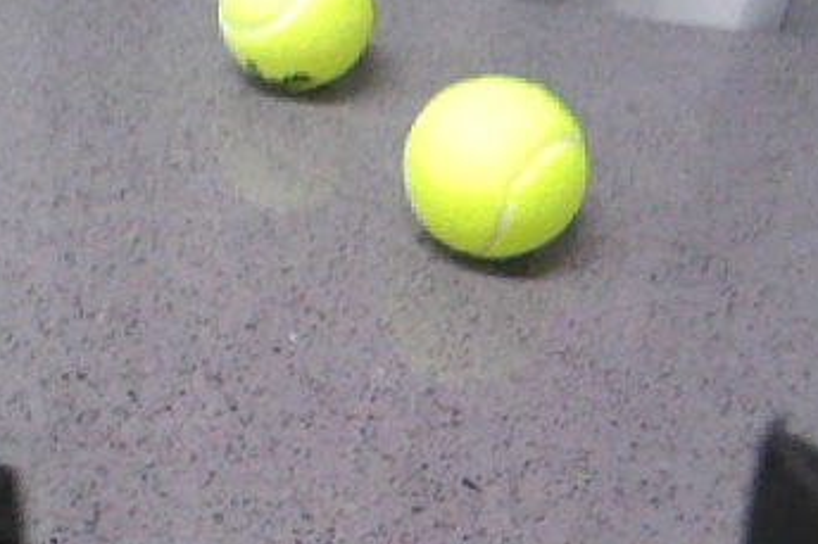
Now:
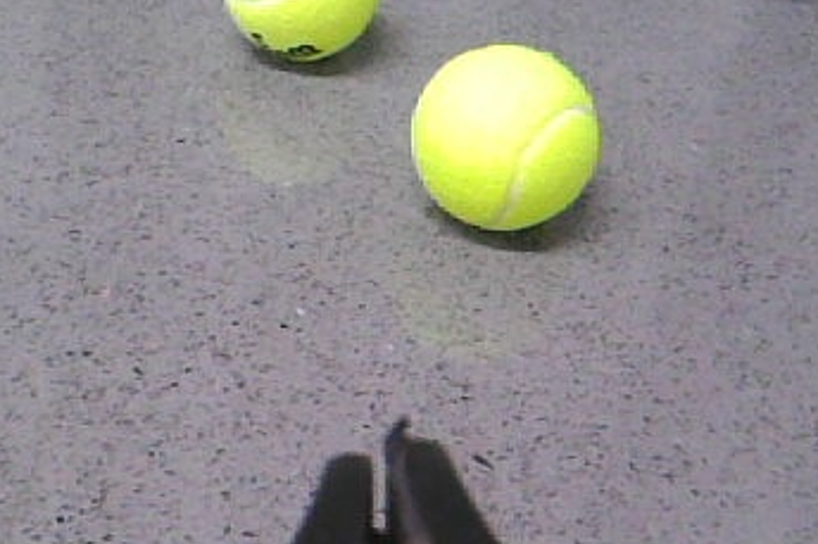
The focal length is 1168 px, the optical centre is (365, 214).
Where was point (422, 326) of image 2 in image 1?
[413, 351]
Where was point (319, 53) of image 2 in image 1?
[313, 82]
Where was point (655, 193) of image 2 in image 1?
[642, 221]
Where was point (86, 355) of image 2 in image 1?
[81, 378]
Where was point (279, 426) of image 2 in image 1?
[270, 449]
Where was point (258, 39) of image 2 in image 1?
[252, 67]
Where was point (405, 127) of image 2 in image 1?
[397, 154]
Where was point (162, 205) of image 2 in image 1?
[157, 230]
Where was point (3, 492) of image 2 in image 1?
hidden
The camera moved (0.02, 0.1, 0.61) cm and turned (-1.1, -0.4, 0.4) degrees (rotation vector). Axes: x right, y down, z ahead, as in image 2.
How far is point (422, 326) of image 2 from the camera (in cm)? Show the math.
Match in image 1: (413, 351)
Lens distortion: small
Without the rotation = (413, 351) rotated by (1.1, 0.4, -0.4) degrees = (422, 328)
Disparity in y = 328 - 326 = 2 px, too small to triangulate
Depth ≈ 37.8 cm
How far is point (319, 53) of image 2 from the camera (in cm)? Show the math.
Match in image 1: (313, 82)
Lens distortion: small
Without the rotation = (313, 82) rotated by (1.1, 0.4, -0.4) degrees = (320, 60)
Disparity in y = 60 - 53 = 7 px, too small to triangulate
Depth ≈ 50.3 cm
